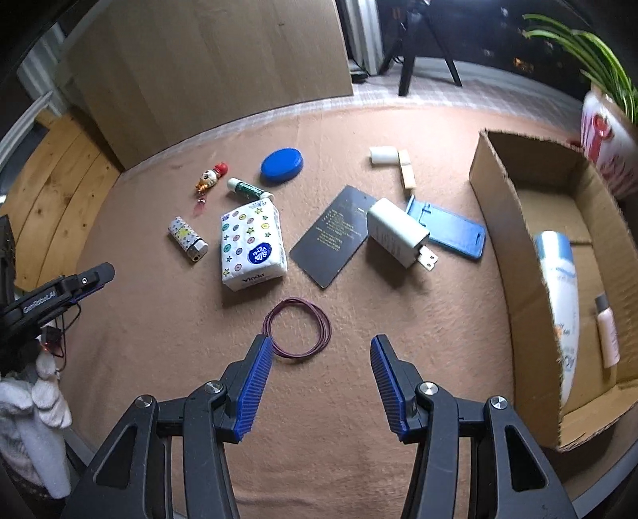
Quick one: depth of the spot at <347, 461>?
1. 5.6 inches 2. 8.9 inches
1.
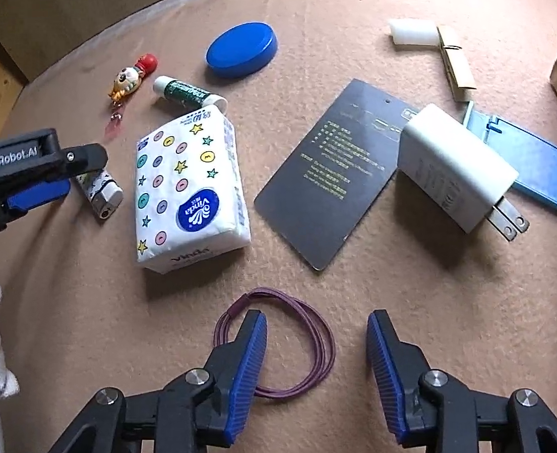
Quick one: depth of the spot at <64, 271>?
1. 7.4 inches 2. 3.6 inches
1.
